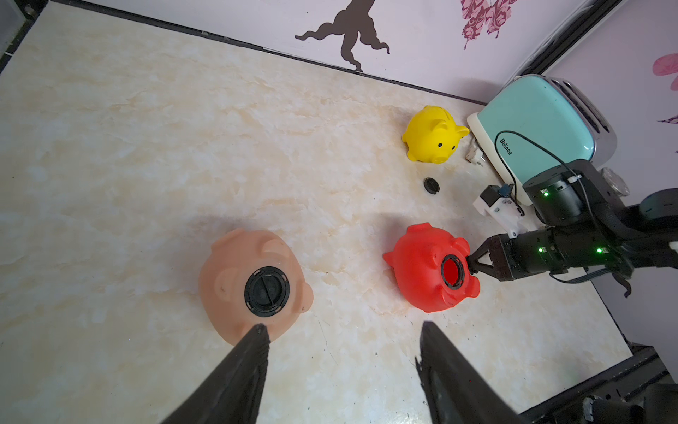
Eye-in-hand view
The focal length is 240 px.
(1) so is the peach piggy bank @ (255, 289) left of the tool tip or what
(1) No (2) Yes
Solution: 2
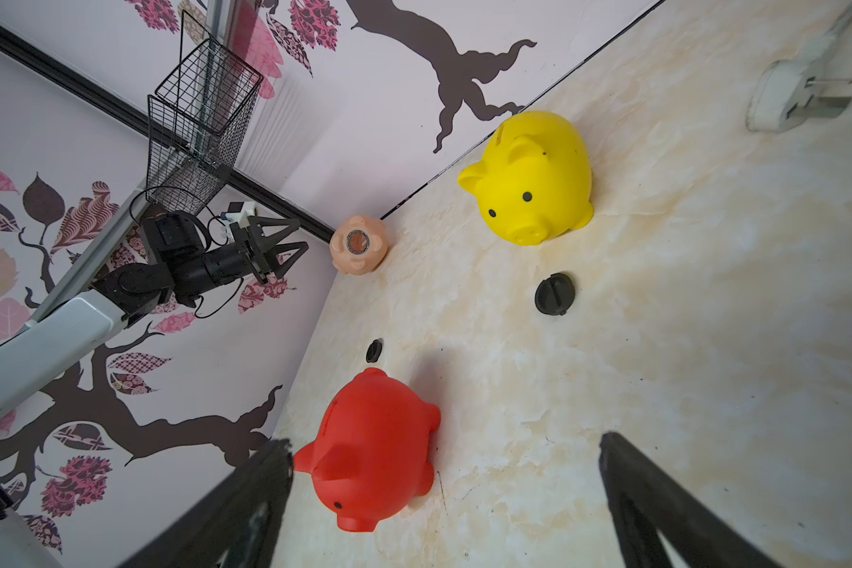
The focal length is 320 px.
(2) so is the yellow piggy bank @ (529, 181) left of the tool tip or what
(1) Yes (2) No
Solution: 2
